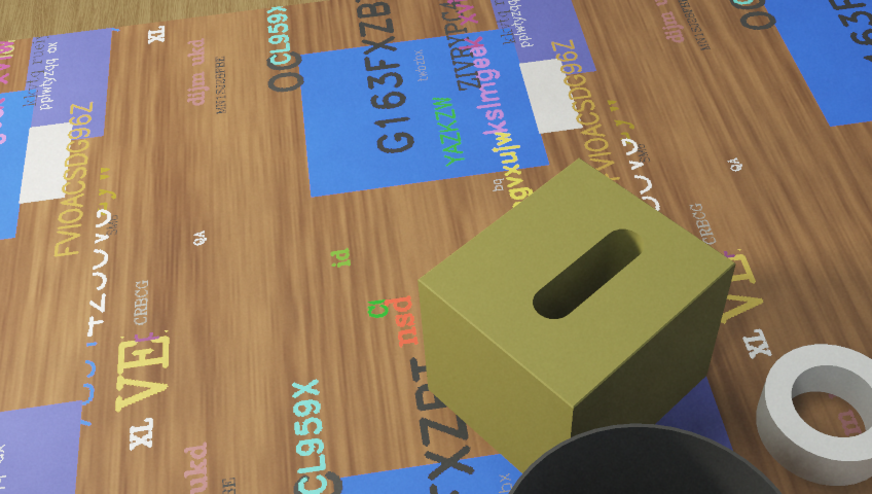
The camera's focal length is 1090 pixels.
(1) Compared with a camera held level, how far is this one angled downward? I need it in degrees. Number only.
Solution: 50
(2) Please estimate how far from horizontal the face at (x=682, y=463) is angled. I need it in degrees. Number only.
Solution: 90
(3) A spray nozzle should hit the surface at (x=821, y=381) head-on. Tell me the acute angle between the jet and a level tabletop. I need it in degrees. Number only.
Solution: 0
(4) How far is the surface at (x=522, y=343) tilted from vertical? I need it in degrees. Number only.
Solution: 90
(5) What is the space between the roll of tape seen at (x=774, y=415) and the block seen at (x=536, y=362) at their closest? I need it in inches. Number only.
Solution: 0.9
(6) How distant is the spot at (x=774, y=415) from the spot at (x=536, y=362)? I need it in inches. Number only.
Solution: 4.2
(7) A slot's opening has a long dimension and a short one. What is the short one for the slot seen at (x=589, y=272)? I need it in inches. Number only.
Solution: 0.6
